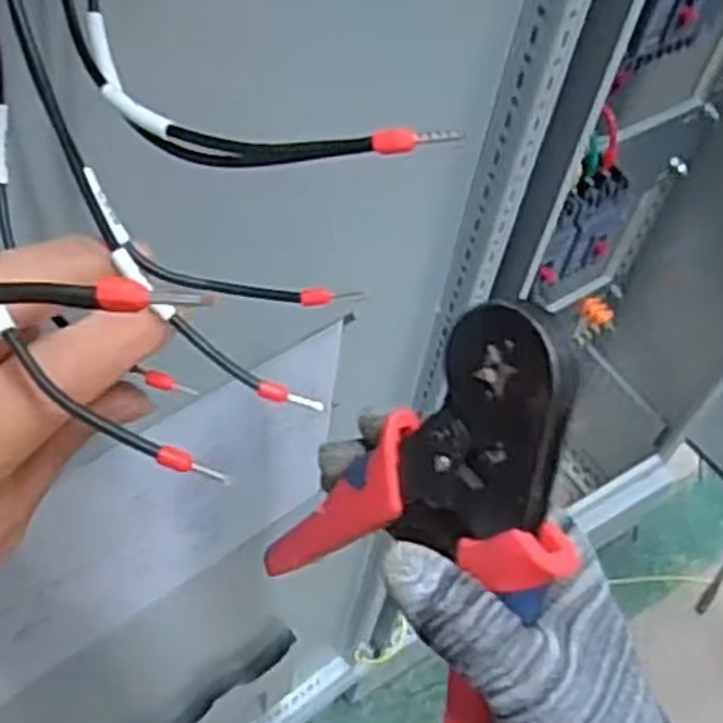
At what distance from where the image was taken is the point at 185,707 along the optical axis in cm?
90.3

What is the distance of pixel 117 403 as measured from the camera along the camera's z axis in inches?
9.82

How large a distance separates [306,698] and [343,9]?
874 millimetres

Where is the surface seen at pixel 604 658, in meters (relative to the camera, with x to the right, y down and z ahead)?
(0.073, 0.090, 0.287)

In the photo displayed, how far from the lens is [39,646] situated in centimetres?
55.2

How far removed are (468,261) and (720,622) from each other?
121.1cm

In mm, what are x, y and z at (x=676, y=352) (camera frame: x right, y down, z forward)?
(456, -13, 1387)

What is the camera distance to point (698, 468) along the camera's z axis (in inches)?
66.37

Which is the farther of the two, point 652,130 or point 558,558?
point 652,130

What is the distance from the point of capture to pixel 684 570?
1.580 m

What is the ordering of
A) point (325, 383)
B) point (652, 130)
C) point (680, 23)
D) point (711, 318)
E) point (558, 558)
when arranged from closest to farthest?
1. point (558, 558)
2. point (325, 383)
3. point (680, 23)
4. point (652, 130)
5. point (711, 318)

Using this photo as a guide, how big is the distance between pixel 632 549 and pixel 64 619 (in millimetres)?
1211

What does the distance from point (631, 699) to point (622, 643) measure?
17 millimetres

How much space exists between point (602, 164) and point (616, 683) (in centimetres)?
78.6

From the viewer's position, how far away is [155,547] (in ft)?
1.883

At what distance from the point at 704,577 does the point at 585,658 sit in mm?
1407

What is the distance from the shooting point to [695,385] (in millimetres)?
1409

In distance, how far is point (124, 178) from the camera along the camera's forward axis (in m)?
0.464

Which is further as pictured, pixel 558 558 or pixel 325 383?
pixel 325 383

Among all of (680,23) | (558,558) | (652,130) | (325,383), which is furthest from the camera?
(652,130)

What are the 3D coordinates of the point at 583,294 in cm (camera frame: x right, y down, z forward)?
(31.1, -9.6, 133.1)

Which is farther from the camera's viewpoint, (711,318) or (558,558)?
(711,318)

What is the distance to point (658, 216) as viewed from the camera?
1260 millimetres
